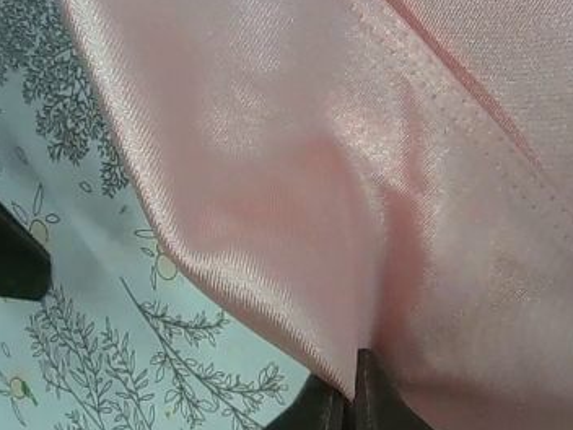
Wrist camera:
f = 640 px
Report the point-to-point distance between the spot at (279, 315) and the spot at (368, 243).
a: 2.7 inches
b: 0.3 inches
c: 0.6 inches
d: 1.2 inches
d: 1.2 inches
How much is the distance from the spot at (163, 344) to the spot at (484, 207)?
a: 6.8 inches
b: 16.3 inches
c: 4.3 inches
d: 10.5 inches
c: 4.3 inches
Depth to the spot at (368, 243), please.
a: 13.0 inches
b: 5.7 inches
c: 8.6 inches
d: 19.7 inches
b: 5.7 inches
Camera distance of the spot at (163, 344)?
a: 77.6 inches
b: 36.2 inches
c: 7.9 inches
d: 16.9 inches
c: 7.9 inches
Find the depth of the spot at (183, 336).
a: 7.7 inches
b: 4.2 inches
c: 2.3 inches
a: 7.7 inches
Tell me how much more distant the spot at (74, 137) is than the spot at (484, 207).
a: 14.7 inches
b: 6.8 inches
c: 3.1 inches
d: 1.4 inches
c: 3.1 inches
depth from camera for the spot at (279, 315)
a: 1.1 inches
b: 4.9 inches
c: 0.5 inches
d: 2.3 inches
b: 4.9 inches
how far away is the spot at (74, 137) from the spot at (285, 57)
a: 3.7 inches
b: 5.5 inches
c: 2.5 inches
a: 3.7 inches
